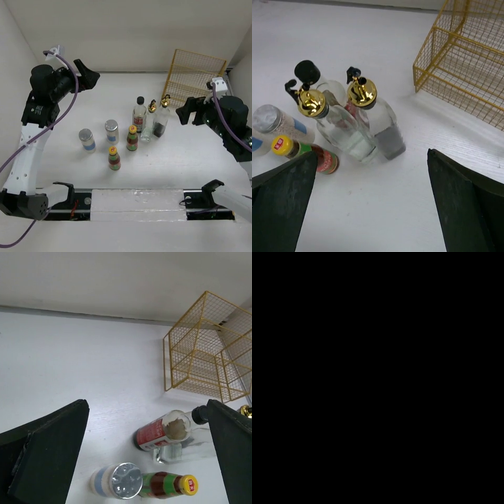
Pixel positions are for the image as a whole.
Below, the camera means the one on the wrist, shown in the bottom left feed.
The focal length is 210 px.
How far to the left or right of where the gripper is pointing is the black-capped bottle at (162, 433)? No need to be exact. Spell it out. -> two centimetres right
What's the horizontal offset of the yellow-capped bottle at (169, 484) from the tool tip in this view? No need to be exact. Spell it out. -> three centimetres right
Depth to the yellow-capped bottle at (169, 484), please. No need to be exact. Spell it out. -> thirty-eight centimetres
